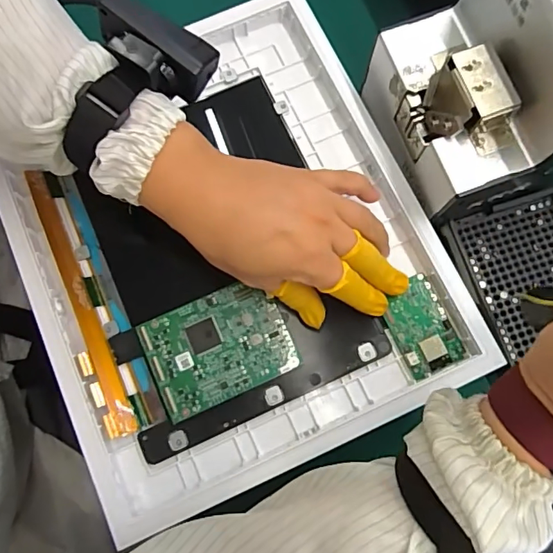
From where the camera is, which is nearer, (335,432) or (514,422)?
(514,422)

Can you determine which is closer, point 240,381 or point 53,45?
point 53,45

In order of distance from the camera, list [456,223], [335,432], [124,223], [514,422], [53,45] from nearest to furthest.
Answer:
[514,422], [53,45], [335,432], [456,223], [124,223]

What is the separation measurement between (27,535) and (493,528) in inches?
17.87

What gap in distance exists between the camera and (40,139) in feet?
0.853

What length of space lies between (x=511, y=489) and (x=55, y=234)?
317 millimetres

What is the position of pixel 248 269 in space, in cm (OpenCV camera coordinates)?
(-1.7, -0.4, 28.8)

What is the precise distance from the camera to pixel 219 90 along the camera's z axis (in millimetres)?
375

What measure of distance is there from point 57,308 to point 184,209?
127 mm

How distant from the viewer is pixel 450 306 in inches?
13.04

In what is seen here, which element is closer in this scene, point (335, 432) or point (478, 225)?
point (335, 432)

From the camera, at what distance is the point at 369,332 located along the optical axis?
33.2 centimetres

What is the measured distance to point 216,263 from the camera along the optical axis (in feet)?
0.961

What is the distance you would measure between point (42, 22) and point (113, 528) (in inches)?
11.48

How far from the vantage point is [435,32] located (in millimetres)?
318

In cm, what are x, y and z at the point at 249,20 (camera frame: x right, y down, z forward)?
(-2.1, -20.0, 37.2)

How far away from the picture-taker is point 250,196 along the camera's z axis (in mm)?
274

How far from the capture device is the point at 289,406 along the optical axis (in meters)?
0.324

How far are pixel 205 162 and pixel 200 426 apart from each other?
17.1 centimetres

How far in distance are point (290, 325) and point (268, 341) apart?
0.061 ft

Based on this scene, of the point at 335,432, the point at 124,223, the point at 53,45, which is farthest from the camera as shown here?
the point at 124,223

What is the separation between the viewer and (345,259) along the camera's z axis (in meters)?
0.296

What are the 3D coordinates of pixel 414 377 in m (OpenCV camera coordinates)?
(0.092, 0.068, 0.325)
